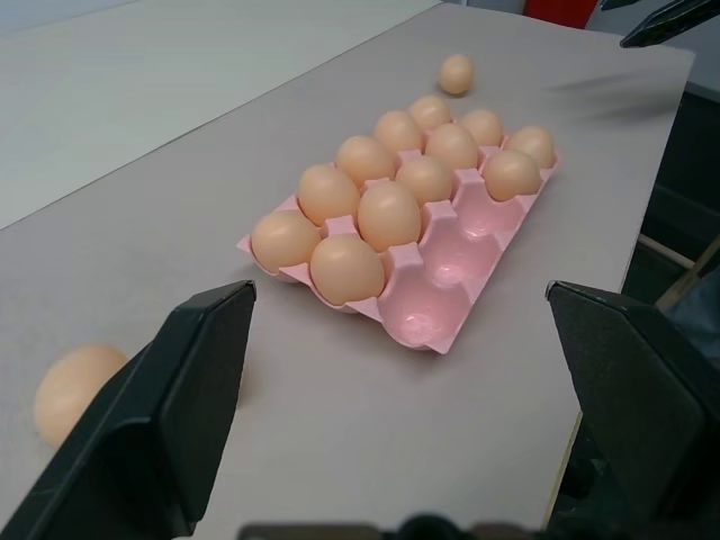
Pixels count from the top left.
- Let me know the depth of the surface at (378, 46). Measure in mm. Number only.
= 578
- For this image, determine the depth of the surface at (70, 199). Measure in mm. Number only.
= 325
- How far into the scene is the surface at (37, 322), counting from the camera (mm)? Number only.
= 246
- Need depth of the surface at (224, 352) from the camera. Measure in mm. Number only.
= 80
- closest to cam between the surface at (356, 316) and the surface at (191, 231)?
= surface at (356, 316)
- Where along the depth axis is the surface at (351, 86), counting from the camera (mm)? Number only.
= 485
- Measure how far the surface at (356, 316) and the surface at (191, 231) are from each other. Measure in mm. Number only.
= 133
